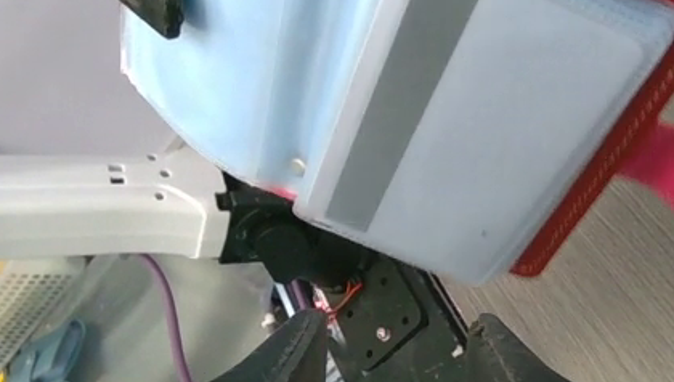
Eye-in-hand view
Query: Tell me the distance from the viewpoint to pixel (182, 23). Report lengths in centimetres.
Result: 17.8 centimetres
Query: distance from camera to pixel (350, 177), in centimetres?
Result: 17.8 centimetres
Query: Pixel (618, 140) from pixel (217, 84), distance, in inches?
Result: 4.0 inches
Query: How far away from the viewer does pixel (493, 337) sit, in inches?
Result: 4.7 inches
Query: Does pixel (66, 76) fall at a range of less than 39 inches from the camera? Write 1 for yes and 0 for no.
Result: 1
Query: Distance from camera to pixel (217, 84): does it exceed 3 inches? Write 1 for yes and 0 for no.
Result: 1
